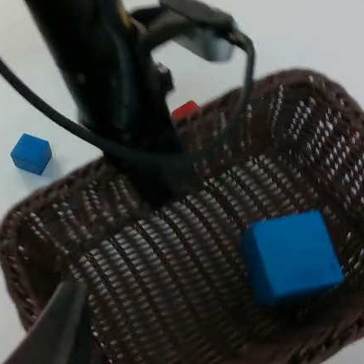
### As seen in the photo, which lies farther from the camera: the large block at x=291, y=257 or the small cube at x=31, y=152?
The small cube

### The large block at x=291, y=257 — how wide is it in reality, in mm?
Roughly 73 millimetres

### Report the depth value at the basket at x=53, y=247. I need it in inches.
Roughly 17.6 inches

